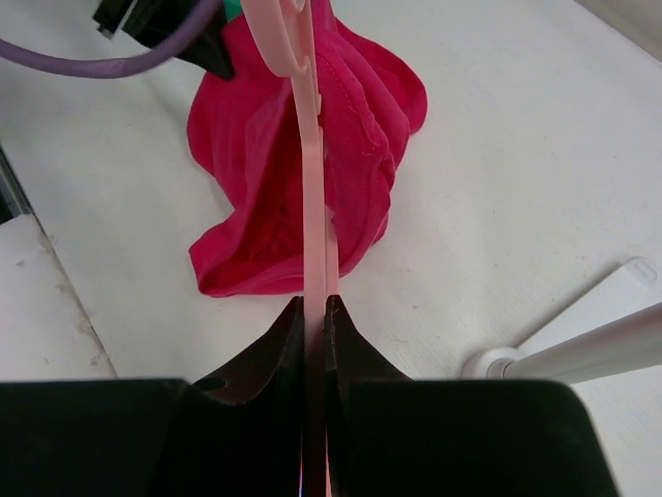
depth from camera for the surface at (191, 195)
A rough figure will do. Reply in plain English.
The surface at (191, 195) sits 398 mm from the camera.
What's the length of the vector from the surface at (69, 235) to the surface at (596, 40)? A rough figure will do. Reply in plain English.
Measured point to point, the surface at (69, 235) and the surface at (596, 40) are 649 mm apart.
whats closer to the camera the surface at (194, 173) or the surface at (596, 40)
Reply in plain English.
The nearer to the camera, of the surface at (194, 173) and the surface at (596, 40), is the surface at (194, 173).
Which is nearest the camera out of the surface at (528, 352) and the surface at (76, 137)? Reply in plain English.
Comparing the surface at (528, 352) with the surface at (76, 137), the nearer to the camera is the surface at (528, 352).
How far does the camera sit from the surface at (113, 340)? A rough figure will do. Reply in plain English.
The depth at the surface at (113, 340) is 340 mm.
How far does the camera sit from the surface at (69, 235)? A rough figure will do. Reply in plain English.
Relative to the camera, the surface at (69, 235) sits at a depth of 375 mm.
